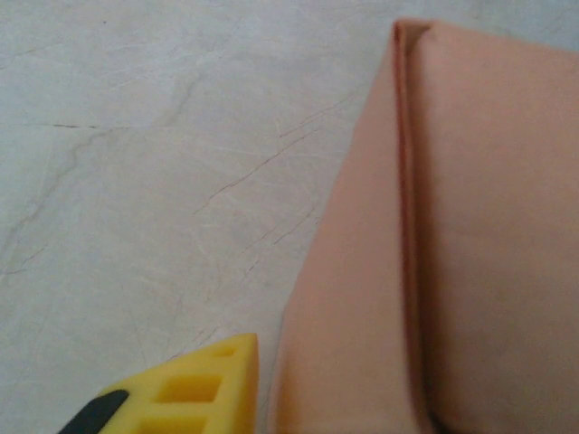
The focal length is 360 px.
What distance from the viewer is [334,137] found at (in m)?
0.169

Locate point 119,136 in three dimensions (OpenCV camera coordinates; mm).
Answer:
(-71, -35, 154)

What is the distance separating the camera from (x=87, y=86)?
6.60 inches

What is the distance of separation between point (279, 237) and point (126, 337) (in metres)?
0.062

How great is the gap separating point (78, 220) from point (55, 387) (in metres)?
0.057

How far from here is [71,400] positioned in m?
0.101

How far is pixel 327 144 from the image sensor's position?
16.6cm

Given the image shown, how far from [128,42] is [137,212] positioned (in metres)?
0.110

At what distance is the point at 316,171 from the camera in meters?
0.156

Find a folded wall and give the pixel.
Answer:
(433,252)

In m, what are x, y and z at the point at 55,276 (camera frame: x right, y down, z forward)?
(-0.077, 0.020, 0.119)

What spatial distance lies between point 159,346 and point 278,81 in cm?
13.9

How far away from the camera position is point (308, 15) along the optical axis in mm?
224

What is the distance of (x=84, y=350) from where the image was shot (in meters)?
0.108

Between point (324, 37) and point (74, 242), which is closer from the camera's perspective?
point (74, 242)

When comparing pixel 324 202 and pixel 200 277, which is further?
pixel 324 202

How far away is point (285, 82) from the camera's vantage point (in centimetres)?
18.6

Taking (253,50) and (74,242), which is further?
(253,50)
